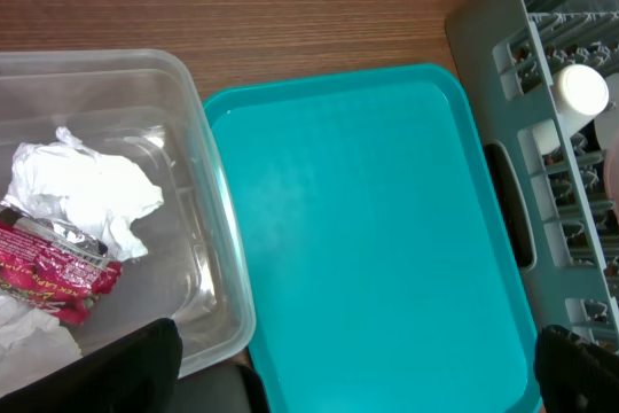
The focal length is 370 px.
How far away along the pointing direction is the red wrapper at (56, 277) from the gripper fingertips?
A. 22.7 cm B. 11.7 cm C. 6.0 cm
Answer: B
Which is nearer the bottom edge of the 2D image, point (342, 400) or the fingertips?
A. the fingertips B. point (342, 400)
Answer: B
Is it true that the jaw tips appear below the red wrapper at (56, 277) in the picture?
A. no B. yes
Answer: B
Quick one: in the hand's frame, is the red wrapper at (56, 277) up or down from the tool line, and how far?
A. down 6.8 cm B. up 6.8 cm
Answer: A
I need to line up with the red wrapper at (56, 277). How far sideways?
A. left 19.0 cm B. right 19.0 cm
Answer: A
